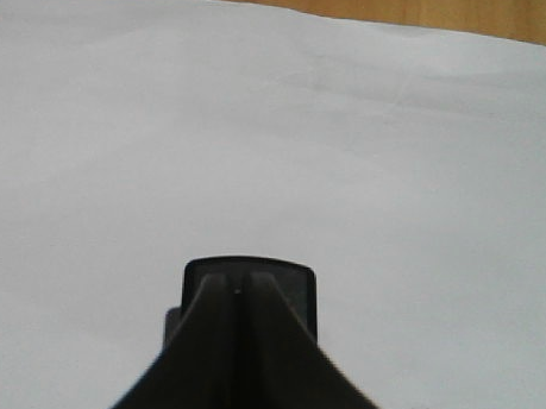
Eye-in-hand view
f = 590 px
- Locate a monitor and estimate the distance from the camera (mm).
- no monitor in this image
- What's the camera's distance to the white sheet at x=345, y=151? No need to be exact.
- around 233 millimetres
- How far off is the spot at pixel x=424, y=188 from whoever took this picture? No need to be exact.
- around 228 millimetres
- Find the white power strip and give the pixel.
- not in frame
